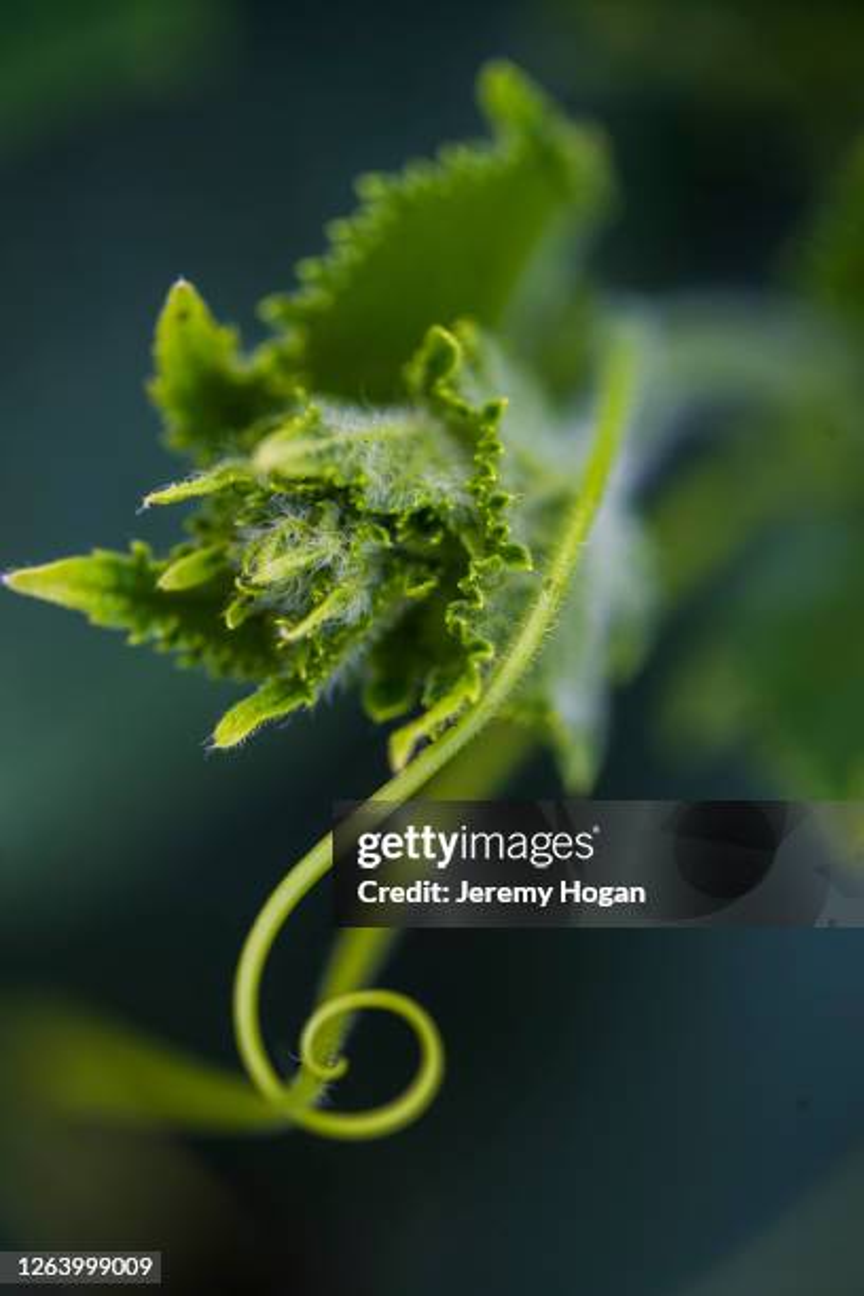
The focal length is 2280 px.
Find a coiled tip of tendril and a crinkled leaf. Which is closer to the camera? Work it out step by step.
Coiled tip of tendril: at (339, 1066), depth ≈ 17.1 cm
Crinkled leaf: at (443, 242), depth ≈ 19.2 cm
Compare the depths: 17.1 < 19.2
Answer: coiled tip of tendril
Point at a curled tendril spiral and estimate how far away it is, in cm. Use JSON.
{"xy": [382, 805], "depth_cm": 17.3}
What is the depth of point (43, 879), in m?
0.234
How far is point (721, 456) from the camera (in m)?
0.241
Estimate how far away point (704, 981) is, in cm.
23.7
